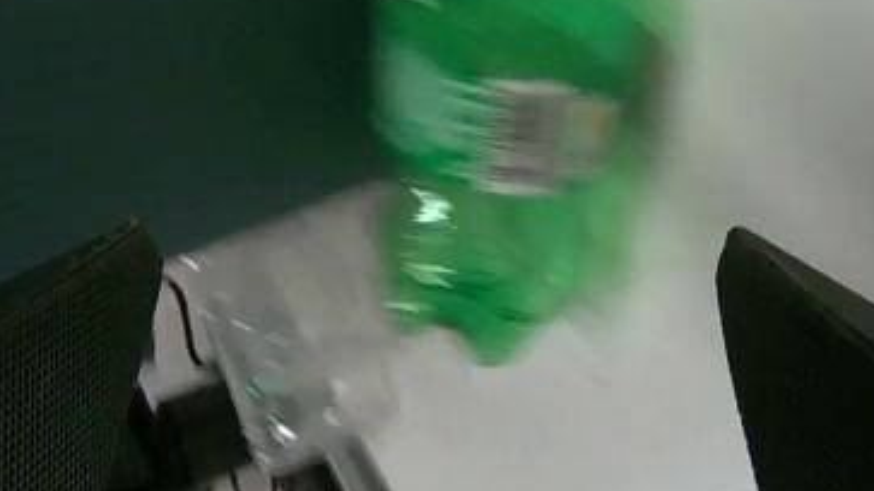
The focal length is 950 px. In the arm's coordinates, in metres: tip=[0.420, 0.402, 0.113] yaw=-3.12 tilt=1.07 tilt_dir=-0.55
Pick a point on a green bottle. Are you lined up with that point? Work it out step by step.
Green bottle: at (516, 46)
Where the gripper would land if it went straight down: (843, 114)
Offset right in the image: about -0.058 m
Offset up in the image: about 0.006 m
Image right, in the arm's axes = (cos(yaw), sin(yaw)) = (cos(-3.12), sin(-3.12)) = (-1.000, -0.022)
Image up, in the arm's axes = (-sin(yaw), cos(yaw)) = (0.022, -1.000)
Move = offset right * image right + offset up * image up = -0.058 * (-1.000, -0.022) + 0.006 * (0.022, -1.000) = (0.058, -0.005) m
Goal = tip + move = (0.420, 0.402) + (0.058, -0.005) = (0.478, 0.397) m
Length of the move = sqrt(0.058^2 + (-0.005)^2) = 0.058 m
Lined up (within 0.02 m)? 0.058 >= 0.02, so no
